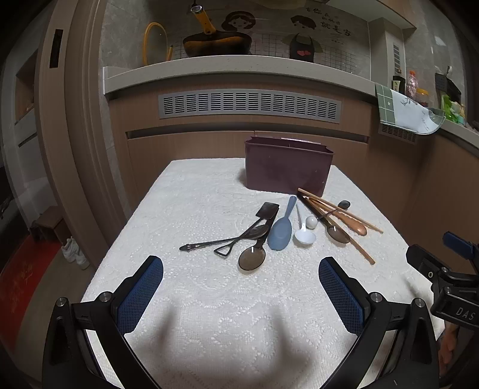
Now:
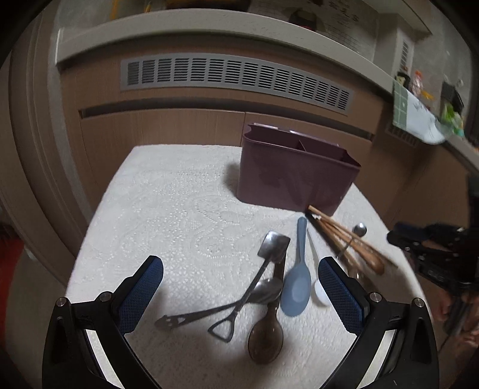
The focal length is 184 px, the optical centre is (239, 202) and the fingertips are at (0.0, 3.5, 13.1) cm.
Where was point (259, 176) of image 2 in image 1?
[259, 169]
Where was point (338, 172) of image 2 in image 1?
[317, 159]
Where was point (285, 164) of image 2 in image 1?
[276, 158]
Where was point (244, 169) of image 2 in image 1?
[248, 165]
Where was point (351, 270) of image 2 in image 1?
[330, 227]
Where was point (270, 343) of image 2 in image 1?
[255, 260]
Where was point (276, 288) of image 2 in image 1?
[264, 230]
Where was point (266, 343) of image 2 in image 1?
[252, 260]
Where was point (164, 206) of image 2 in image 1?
[195, 191]
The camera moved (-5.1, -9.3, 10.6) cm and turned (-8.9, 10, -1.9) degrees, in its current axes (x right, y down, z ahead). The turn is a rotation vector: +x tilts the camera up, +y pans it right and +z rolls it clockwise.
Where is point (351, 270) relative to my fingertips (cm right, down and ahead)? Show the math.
In image 1: (330, 227)
Lens distortion: too large to triangulate
Depth ≈ 20.9 cm
Right of the camera ≈ 15.4 cm
Down from the camera ≈ 9.4 cm
Offset = (right, down, depth) − fingertips = (15.4, 9.4, 20.9) − (0.0, 3.5, 13.1) = (15.4, 5.9, 7.8) cm
Between the fingers? no
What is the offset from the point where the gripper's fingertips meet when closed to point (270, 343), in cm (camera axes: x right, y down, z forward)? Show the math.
In image 1: (255, 260)
Lens distortion: too large to triangulate
Depth ≈ 13.2 cm
Right of the camera ≈ 2.8 cm
Down from the camera ≈ 13.0 cm
Offset = (right, down, depth) − fingertips = (2.8, 13.0, 13.2) − (0.0, 3.5, 13.1) = (2.8, 9.5, 0.1) cm
Between the fingers? no
